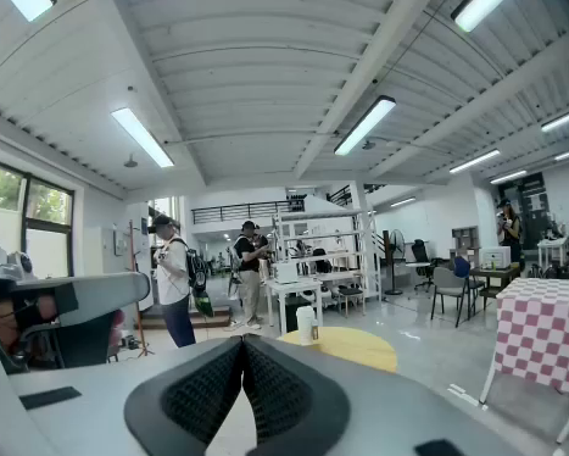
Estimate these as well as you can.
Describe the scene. This is a bright, workshop-like indoor space with a white corrugated ceiling and long ceiling lights. Several people stand around among tables, chairs and shelving, and a round yellow surface with a white cup-like container on it is near the camera. The dark jaws of a gripper are in the foreground.
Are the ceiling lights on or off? On
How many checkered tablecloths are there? One
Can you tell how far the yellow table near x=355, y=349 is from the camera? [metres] It's about 0.78 m away.
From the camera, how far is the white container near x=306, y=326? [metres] Around 0.83 m.
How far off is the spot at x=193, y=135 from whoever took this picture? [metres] It's 2.21 m away.
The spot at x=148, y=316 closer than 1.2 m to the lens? no
